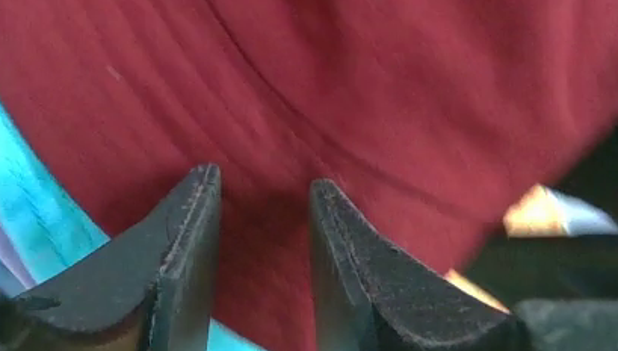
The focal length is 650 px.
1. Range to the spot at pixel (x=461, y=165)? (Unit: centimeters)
It's about 16.1 centimeters away.
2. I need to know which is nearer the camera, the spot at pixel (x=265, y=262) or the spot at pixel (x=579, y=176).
The spot at pixel (x=265, y=262) is nearer.
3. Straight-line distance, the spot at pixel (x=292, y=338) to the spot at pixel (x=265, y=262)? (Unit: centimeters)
Just about 1.8 centimeters.
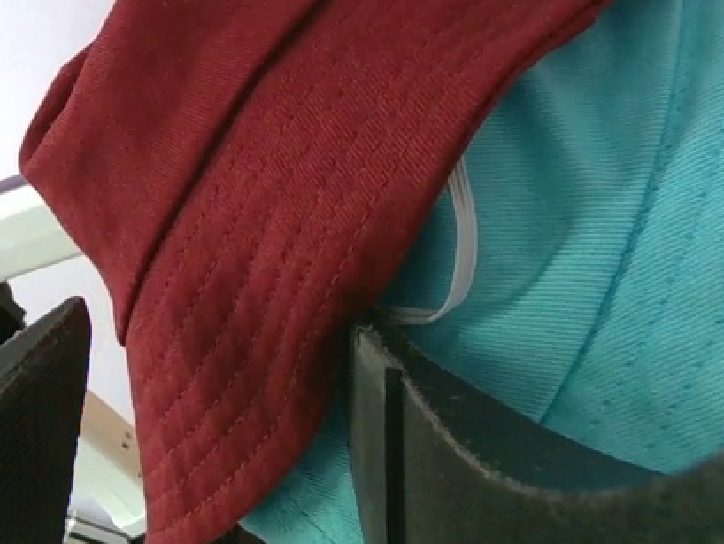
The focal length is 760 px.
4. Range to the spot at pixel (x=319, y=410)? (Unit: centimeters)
It's about 14.0 centimeters away.
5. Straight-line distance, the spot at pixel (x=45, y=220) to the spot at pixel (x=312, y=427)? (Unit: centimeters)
Just about 37.3 centimeters.
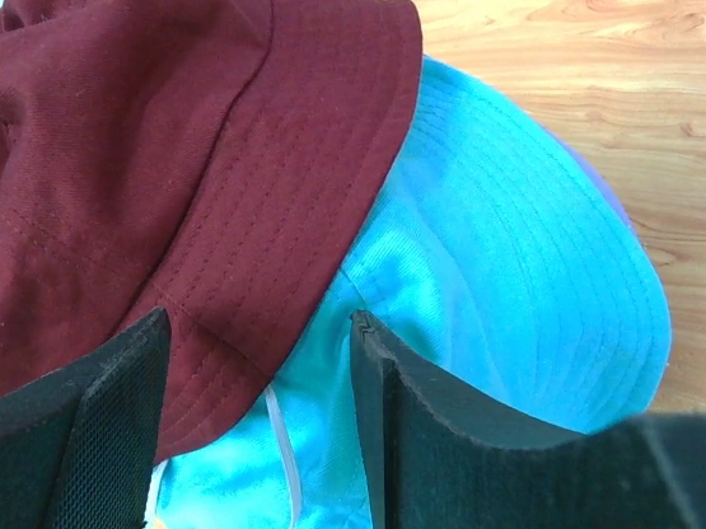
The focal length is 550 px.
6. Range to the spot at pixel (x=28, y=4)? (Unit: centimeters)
It's about 16.0 centimeters away.
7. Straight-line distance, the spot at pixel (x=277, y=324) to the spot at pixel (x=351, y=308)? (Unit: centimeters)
Just about 2.2 centimeters.
